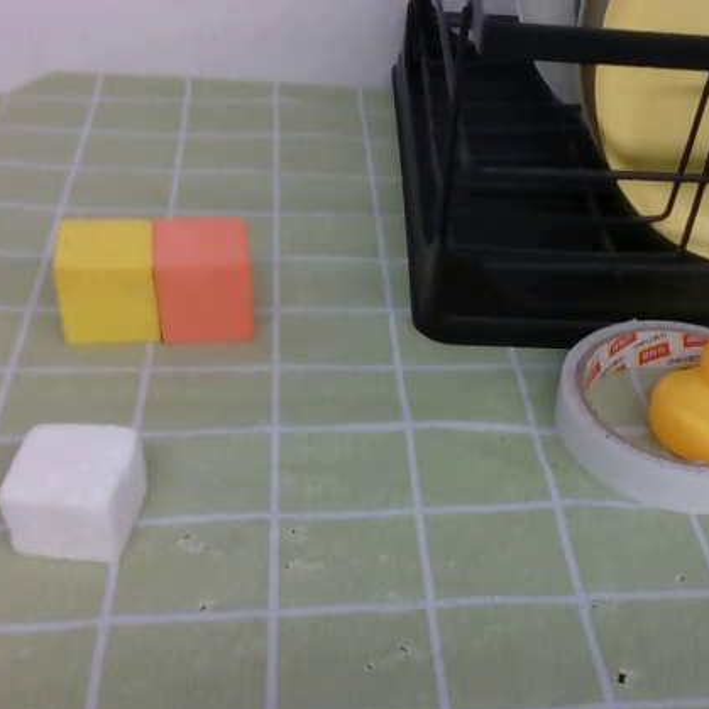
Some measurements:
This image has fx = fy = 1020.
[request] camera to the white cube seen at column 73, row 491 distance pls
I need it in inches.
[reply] around 12.6in
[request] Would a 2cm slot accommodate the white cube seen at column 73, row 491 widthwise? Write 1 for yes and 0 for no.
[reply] 0
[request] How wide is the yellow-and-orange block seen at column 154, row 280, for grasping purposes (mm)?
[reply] around 49mm
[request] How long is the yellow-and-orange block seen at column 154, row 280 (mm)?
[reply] around 74mm
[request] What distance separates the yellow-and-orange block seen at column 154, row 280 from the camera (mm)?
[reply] around 406mm
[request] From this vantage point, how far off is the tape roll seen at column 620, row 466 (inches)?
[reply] around 14.7in
